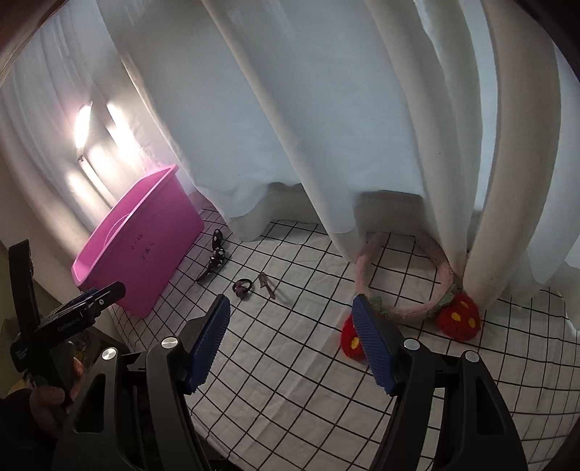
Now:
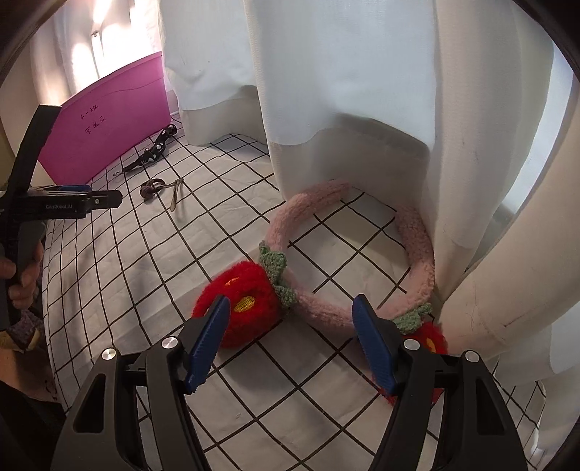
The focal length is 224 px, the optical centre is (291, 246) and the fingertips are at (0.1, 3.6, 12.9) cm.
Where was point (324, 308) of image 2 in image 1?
[407, 311]
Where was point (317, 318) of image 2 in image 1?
[406, 317]
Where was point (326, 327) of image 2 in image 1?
[411, 320]
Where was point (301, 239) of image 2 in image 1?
[372, 281]
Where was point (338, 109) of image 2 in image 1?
[359, 190]
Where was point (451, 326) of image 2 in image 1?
[470, 290]
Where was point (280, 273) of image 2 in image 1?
[380, 305]
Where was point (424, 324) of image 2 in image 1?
[456, 295]
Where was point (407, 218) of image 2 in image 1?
[424, 240]
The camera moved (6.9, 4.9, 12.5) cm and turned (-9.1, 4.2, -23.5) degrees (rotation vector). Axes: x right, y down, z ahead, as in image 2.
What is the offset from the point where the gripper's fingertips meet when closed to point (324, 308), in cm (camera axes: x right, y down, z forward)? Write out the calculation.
In image 1: (407, 311)
Lens distortion: too large to triangulate
Depth by eye ≈ 13.7 cm
Right of the camera = (x - centre x) · depth / focal length = (324 - 291) · 13.7 / 224 = 2.0 cm
Down from the camera = (y - centre y) · depth / focal length = (308 - 246) · 13.7 / 224 = 3.8 cm
From the fingertips = (right, down, depth) - fingertips = (2.0, 3.8, 13.7) - (0.1, 3.6, 12.9) = (1.9, 0.2, 0.8) cm
Between the fingers? maybe
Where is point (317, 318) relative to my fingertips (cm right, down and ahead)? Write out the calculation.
In image 1: (406, 317)
Lens distortion: too large to triangulate
Depth by eye ≈ 13.7 cm
Right of the camera ≈ 1.7 cm
Down from the camera ≈ 4.6 cm
From the fingertips = (right, down, depth) - fingertips = (1.7, 4.6, 13.7) - (0.1, 3.6, 12.9) = (1.6, 1.0, 0.8) cm
Between the fingers? maybe
